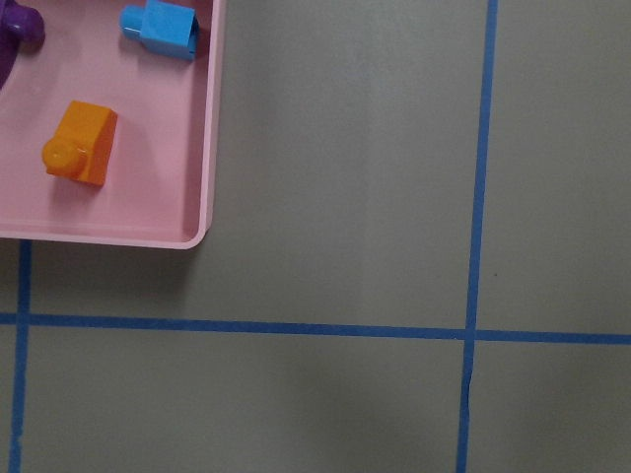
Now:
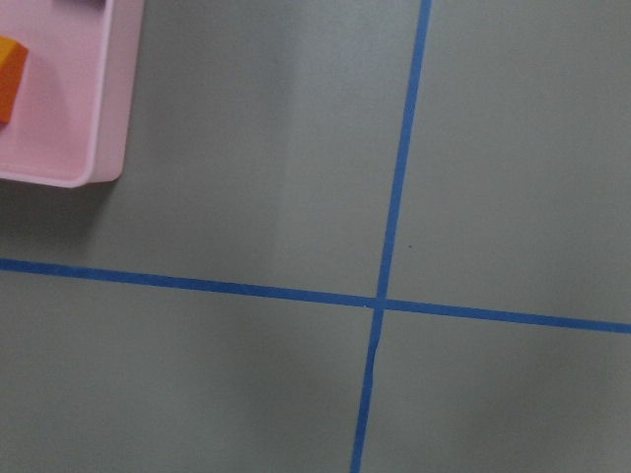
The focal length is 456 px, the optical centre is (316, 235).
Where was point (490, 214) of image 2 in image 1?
[572, 236]
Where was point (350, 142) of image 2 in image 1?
[428, 176]
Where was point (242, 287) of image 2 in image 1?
[333, 328]
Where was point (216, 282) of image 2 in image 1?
[307, 324]
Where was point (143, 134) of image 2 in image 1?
[229, 186]
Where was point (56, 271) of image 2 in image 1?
[155, 325]
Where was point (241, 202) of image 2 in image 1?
[326, 244]
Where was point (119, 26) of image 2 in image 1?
[209, 87]
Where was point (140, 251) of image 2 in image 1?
[233, 300]
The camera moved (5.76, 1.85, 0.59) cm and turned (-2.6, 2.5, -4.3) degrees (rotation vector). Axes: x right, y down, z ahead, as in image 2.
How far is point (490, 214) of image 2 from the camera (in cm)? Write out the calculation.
In image 1: (572, 236)
Lens distortion: small
Corrected for the turn = (572, 236) rotated by (2.6, -2.5, 4.3) degrees = (546, 234)
Shift in x = 546 - 490 = 56 px
Pixels from centre = 546 - 316 = 230 px
Depth = (focal length * move right - pixels from centre * move ahead) / shift = (456 * 5.76 - 230 * 0.59) / 56 = (2626.56 - 135.7) / 56 = 2490.86 / 56 = 44.5 cm
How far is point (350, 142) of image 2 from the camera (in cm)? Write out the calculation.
In image 1: (428, 176)
Lens distortion: small
Corrected for the turn = (428, 176) rotated by (2.6, -2.5, 4.3) degrees = (413, 163)
Shift in x = 413 - 350 = 63 px
Pixels from centre = 413 - 316 = 97 px
Depth = (focal length * move right - pixels from centre * move ahead) / shift = (456 * 5.76 - 97 * 0.59) / 63 = (2626.56 - 57.23) / 63 = 2569.33 / 63 = 40.8 cm
